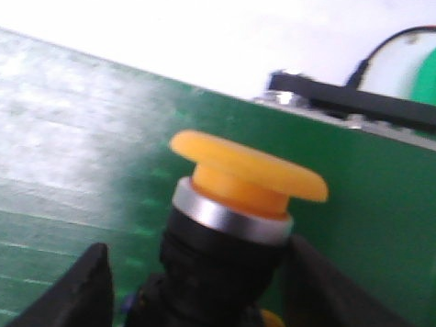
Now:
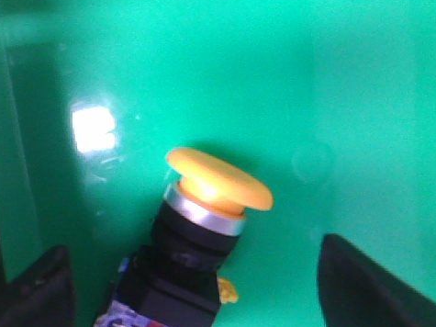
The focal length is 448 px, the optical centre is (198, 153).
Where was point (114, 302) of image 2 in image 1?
moved
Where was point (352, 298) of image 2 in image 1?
on the gripper
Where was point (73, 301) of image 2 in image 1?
on the gripper
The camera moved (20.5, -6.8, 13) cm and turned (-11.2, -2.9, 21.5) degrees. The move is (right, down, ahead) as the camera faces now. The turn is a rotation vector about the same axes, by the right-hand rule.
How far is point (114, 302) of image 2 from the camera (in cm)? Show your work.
In image 1: it moved, so can't triangulate
Estimated depth ≈ 12.5 cm
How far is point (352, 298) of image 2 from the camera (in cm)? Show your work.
In image 1: it moves with the camera, so can't triangulate
Estimated depth ≈ 9.7 cm
